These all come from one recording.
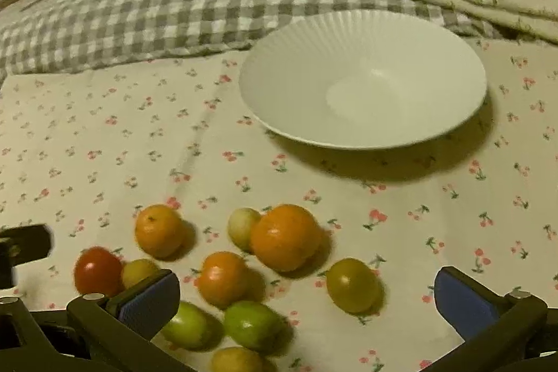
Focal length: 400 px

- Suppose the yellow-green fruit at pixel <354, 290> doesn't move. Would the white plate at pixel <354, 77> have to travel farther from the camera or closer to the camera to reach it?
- Closer.
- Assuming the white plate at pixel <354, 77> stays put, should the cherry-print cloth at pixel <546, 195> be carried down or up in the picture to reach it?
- Up.
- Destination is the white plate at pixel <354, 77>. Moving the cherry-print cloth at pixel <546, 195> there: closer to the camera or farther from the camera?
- Farther.
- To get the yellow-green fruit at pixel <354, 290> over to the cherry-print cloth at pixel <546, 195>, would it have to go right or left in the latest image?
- Right.
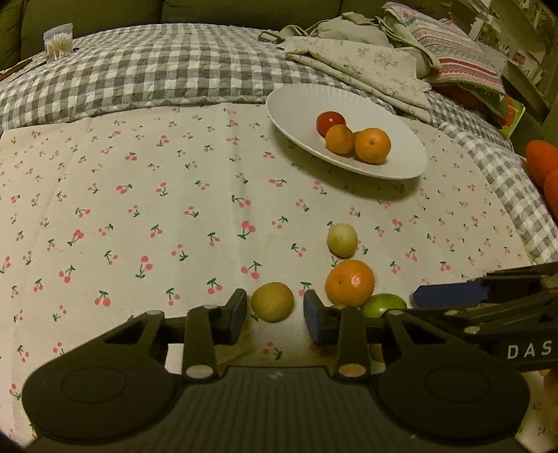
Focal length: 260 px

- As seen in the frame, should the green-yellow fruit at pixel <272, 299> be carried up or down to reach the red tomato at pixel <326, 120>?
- Up.
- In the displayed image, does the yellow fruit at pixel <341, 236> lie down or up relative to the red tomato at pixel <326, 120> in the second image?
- Down.
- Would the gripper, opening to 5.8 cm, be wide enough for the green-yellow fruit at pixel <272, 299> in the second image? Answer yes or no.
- Yes.
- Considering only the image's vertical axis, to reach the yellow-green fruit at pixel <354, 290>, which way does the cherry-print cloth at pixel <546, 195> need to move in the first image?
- Down.
